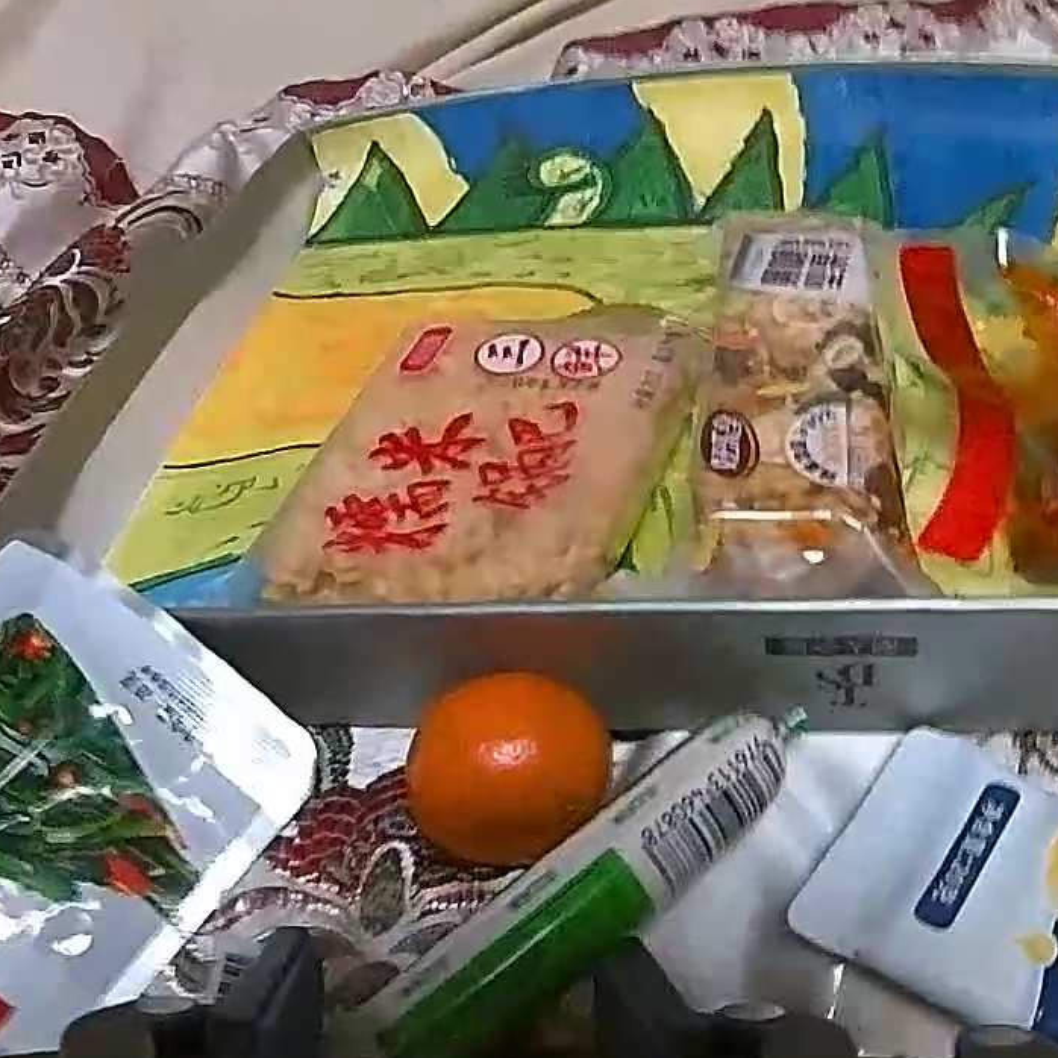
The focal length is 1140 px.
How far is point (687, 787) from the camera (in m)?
0.167
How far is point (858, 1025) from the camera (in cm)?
15.1
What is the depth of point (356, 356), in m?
0.312
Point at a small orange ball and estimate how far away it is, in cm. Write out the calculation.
Pixel: (508, 773)
Endpoints: (406, 770), (610, 770)
Size in pixels = 610 - 406 = 204 px
Actual size ~ 3.2 cm
Distance from the camera = focal length * actual size / size in pixels = 1140 * 3.2 / 204 = 17.9 cm
